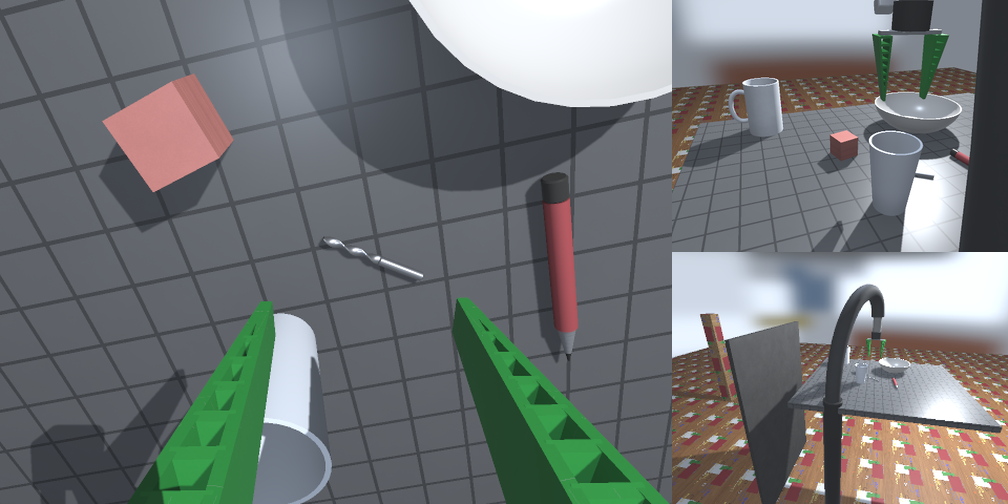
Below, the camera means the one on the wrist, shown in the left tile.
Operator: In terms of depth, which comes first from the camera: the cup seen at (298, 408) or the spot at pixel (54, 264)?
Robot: Measured from the camera, the closer of the cup seen at (298, 408) and the spot at pixel (54, 264) is the cup seen at (298, 408).
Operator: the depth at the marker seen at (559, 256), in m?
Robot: The estimated depth of the marker seen at (559, 256) from the camera is 0.273 m.
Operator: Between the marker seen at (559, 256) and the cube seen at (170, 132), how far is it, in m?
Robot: The estimated distance from the marker seen at (559, 256) to the cube seen at (170, 132) is 0.230 m.
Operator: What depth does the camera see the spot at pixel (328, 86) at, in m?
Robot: Measured from the camera, the spot at pixel (328, 86) is 0.239 m away.
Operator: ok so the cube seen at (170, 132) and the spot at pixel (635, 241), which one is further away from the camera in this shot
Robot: In terms of distance to the camera, between the cube seen at (170, 132) and the spot at pixel (635, 241) the larger belongs to the spot at pixel (635, 241).
